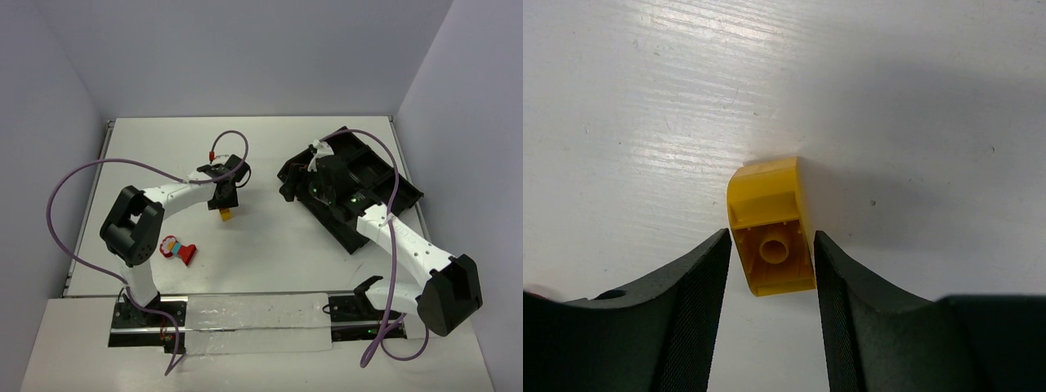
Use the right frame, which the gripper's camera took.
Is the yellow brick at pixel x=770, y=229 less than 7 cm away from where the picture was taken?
no
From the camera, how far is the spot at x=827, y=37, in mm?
Approximately 144 mm.
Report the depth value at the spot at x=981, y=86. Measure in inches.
It's roughly 5.8 in from the lens.
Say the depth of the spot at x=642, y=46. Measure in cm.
Estimated at 15.1 cm.
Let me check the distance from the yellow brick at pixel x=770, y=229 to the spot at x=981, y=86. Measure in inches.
roughly 4.6 in
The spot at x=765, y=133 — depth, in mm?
Roughly 162 mm.
